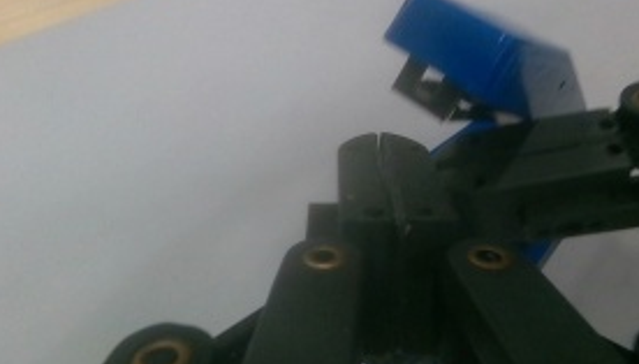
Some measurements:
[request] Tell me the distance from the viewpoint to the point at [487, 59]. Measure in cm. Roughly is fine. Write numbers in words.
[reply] Ten centimetres
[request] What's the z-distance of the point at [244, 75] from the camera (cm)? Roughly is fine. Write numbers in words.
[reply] Twenty-three centimetres
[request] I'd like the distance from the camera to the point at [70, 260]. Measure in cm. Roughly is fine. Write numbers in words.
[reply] Sixteen centimetres
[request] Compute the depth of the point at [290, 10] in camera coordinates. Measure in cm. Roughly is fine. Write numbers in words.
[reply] Twenty-six centimetres
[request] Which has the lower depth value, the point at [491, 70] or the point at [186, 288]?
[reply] The point at [491, 70]
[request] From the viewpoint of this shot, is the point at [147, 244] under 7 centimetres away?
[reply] No
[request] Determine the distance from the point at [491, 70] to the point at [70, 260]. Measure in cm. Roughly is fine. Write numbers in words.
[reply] Fourteen centimetres
